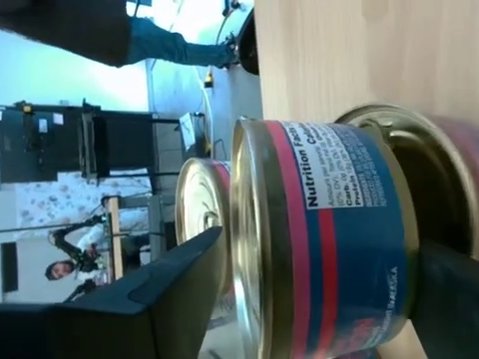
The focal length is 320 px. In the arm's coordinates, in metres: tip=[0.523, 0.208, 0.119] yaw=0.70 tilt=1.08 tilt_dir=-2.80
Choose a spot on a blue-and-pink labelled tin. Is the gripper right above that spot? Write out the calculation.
Blue-and-pink labelled tin: at (323, 229)
Going straight down, the gripper lands at: (441, 222)
Error right in the picture ≈ 0.025 m, after correcting for the viewing angle (in raw pixels, the point is left of the landing spot)
Error up in the picture ≈ 0.008 m, after correcting for the viewing angle (in raw pixels, the point is below the landing spot)
Picture right, in the arm's axes = (cos(yaw), sin(yaw)) = (cos(0.70), sin(0.70)) = (0.765, 0.644)
Picture up, in the arm's axes = (-sin(yaw), cos(yaw)) = (-0.644, 0.765)
Move = error right × picture right + error up × picture up = 0.025 × (0.765, 0.644) + 0.008 × (-0.644, 0.765) = (0.014, 0.022) m
Goal = tip + move = (0.523, 0.208) + (0.014, 0.022) = (0.537, 0.230) m
Distance to move = √(0.014² + 0.022²) = 0.026 m
Lined up (within 0.02 m)? 0.026 ≥ 0.02, so no
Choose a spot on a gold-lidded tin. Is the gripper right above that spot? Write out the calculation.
Gold-lidded tin: at (200, 213)
Going straight down, the gripper lands at: (441, 222)
Error right in the picture ≈ -0.087 m
Error up in the picture ≈ -0.001 m
Picture right, in the arm's axes = (cos(yaw), sin(yaw)) = (cos(0.70), sin(0.70)) = (0.765, 0.644)
Picture up, in the arm's axes = (-sin(yaw), cos(yaw)) = (-0.644, 0.765)
Move = error right × picture right + error up × picture up = -0.087 × (0.765, 0.644) + (-0.001) × (-0.644, 0.765) = (-0.066, -0.057) m
Goal = tip + move = (0.523, 0.208) + (-0.066, -0.057) = (0.457, 0.151) m
Distance to move = √((-0.066)² + (-0.057)²) = 0.087 m
Lined up (within 0.02 m)? 0.087 ≥ 0.02, so no
